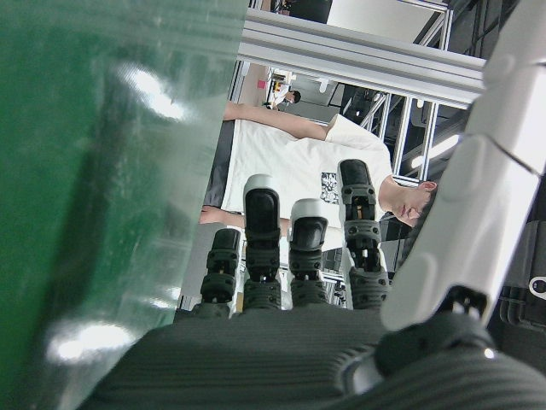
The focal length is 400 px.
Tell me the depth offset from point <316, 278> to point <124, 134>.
Approx. -104 mm.
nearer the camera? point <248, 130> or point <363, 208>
Point <363, 208>.
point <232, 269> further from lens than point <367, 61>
No.
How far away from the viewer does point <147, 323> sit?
Approx. 204 mm.
